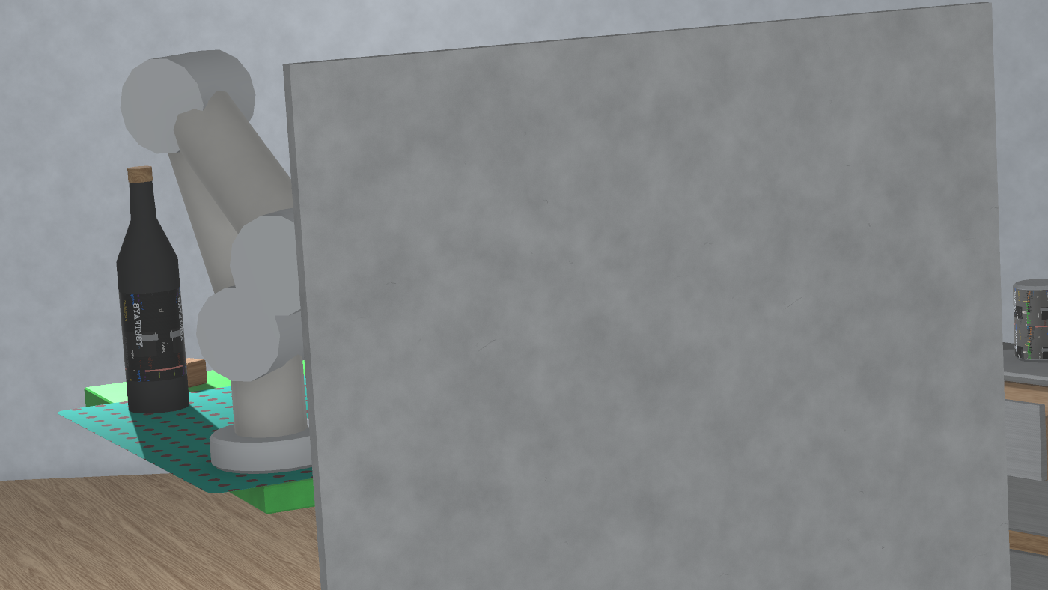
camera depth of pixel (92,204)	602 cm
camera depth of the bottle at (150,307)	331 cm
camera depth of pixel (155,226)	332 cm
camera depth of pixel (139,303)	331 cm
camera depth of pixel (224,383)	351 cm
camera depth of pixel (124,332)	334 cm
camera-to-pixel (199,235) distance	297 cm
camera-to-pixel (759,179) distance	285 cm
